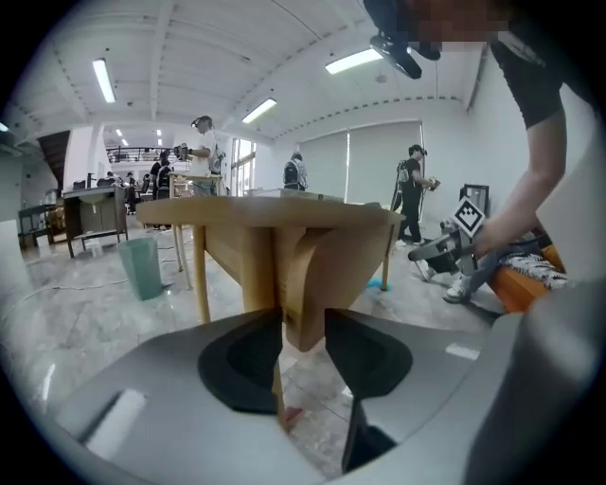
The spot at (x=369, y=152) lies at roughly 292cm from the camera.
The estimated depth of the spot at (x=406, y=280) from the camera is 90cm.
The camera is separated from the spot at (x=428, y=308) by 58cm.
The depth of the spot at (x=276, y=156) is 464cm.
